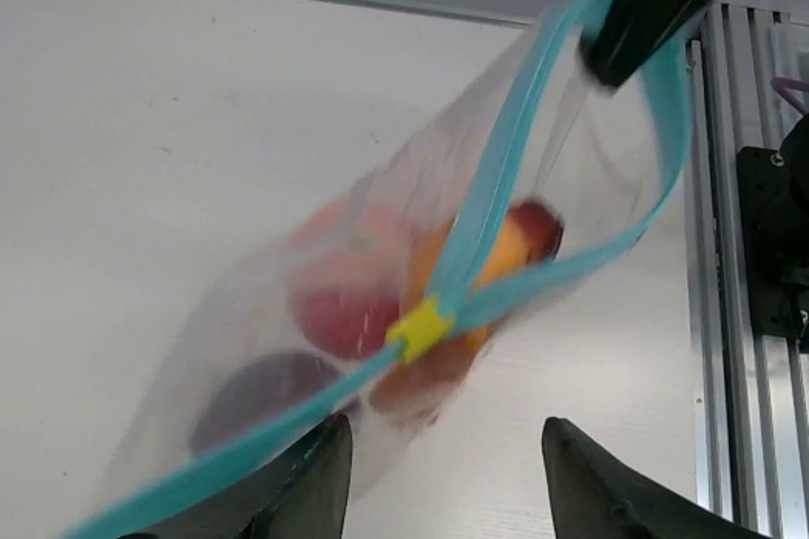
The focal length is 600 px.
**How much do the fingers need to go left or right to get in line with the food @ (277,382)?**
left 0.141m

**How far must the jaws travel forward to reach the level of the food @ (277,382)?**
0.204m

